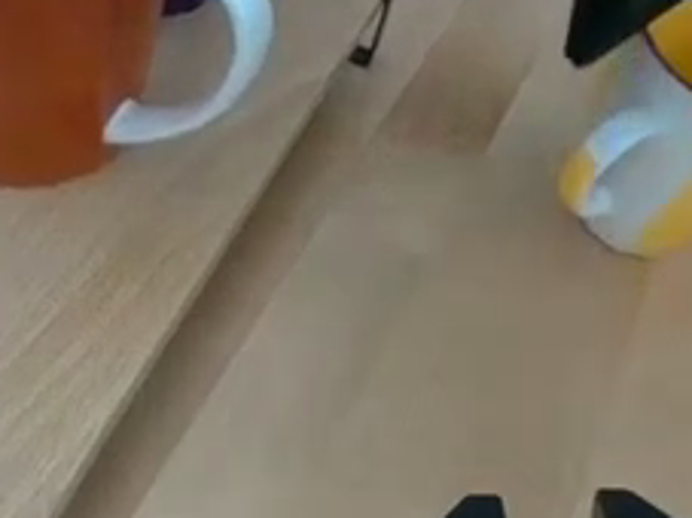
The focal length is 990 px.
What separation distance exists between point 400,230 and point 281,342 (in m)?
0.081

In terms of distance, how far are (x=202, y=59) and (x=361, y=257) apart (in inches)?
3.87

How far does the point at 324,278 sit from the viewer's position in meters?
0.404

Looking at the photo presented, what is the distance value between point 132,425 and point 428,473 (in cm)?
10.7

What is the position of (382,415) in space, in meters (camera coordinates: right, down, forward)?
(0.014, 0.060, 0.371)

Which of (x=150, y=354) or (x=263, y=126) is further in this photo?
(x=263, y=126)

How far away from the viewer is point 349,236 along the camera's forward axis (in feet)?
1.378

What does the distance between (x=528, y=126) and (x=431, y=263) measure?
0.357ft

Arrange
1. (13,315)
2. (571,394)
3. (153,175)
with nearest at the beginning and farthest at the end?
(13,315) < (153,175) < (571,394)

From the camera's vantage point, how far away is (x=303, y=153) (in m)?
0.441

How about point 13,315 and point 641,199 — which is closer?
point 13,315

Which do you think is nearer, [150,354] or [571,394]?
[150,354]

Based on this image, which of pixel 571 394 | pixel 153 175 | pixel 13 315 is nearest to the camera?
pixel 13 315

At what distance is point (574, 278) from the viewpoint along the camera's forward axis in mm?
436

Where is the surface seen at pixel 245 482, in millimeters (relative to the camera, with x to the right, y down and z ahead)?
(-34, 78, 342)

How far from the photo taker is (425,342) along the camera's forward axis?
0.396 meters

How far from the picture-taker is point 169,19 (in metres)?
0.408

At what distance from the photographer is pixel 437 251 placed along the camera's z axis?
0.427 m

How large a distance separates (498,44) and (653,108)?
0.488 feet

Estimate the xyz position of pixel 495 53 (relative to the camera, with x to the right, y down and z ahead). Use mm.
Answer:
(78, -104, 514)

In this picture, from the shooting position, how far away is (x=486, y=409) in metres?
0.383

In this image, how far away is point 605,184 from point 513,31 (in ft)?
0.452

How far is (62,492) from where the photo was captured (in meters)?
0.283
